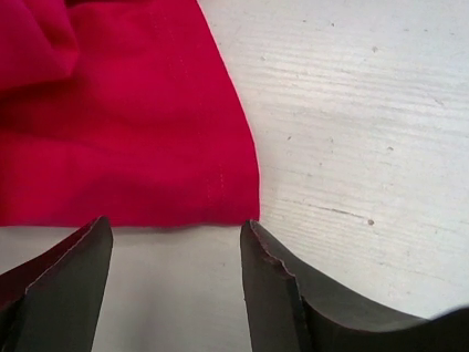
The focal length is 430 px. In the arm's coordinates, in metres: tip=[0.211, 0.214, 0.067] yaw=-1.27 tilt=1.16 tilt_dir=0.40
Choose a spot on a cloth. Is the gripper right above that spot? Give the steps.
Cloth: pixel (33, 78)
Going straight down, the gripper lands at: (202, 248)
Error right in the image ≈ -0.063 m
Error up in the image ≈ 0.067 m
Image right, in the arm's axes = (cos(yaw), sin(yaw)) = (cos(-1.27), sin(-1.27)) = (0.296, -0.955)
Image up, in the arm's axes = (-sin(yaw), cos(yaw)) = (0.955, 0.296)
Move = error right × image right + error up × image up = -0.063 × (0.296, -0.955) + 0.067 × (0.955, 0.296) = (0.045, 0.080) m
Goal = tip + move = (0.211, 0.214) + (0.045, 0.080) = (0.256, 0.294) m
Length of the move = √(0.045² + 0.080²) = 0.092 m
Lined up (within 0.02 m)? 0.092 ≥ 0.02, so no
